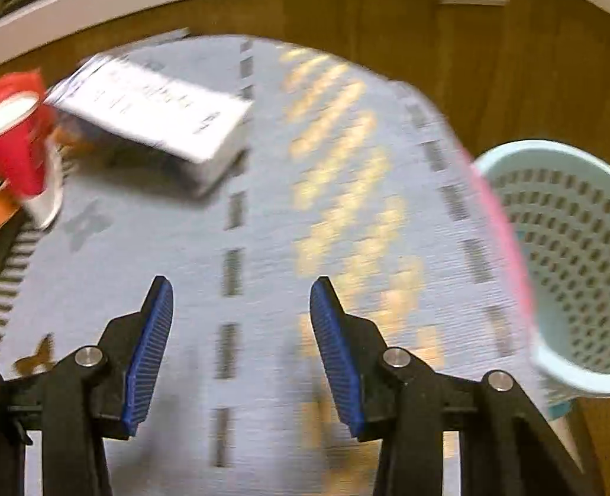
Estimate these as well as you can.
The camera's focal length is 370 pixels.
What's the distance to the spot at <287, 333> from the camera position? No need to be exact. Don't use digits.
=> Sixteen centimetres.
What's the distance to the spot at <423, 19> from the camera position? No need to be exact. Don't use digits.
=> Forty-three centimetres.
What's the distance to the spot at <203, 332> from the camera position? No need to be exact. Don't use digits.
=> Sixteen centimetres.
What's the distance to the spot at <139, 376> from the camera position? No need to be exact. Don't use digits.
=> Eight centimetres.
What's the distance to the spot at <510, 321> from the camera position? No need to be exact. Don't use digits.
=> Sixteen centimetres.
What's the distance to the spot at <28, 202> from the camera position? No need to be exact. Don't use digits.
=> Nineteen centimetres.
